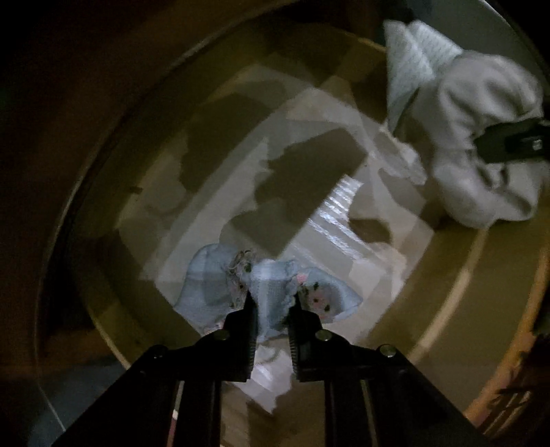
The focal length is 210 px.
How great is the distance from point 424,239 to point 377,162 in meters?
0.088

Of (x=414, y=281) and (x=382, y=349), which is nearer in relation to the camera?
(x=382, y=349)

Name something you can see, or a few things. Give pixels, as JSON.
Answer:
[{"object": "drawer", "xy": [457, 292]}]

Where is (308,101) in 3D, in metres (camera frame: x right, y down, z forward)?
(0.042, -0.153, 0.201)

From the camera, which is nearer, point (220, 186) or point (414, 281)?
point (414, 281)

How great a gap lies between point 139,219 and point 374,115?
28.9cm

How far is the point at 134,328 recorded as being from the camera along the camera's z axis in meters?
0.173

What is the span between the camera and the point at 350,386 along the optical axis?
0.049m

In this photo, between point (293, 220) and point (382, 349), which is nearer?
point (382, 349)

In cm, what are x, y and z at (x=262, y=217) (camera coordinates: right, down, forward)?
(-0.9, -1.7, 19.3)

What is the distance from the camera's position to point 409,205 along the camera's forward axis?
0.566ft

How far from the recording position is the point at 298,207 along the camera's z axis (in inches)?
7.47

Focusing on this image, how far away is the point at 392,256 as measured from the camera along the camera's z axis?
17.0 centimetres

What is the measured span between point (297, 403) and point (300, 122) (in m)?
0.289

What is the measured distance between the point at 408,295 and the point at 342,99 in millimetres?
218

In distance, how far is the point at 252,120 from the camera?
7.96 inches

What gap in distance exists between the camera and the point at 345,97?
0.195 meters

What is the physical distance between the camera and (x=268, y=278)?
11.8 cm
